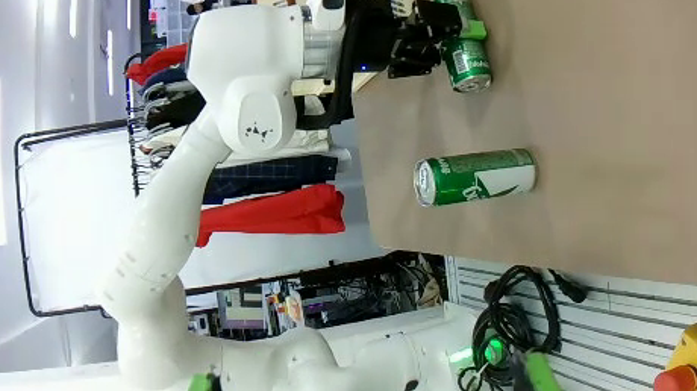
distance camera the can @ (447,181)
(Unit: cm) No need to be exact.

56 cm.

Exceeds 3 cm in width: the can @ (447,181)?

Yep.

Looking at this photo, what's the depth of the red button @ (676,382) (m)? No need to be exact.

0.47 m.

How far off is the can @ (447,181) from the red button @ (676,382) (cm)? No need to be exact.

32 cm.

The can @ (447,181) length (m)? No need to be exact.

0.14 m.

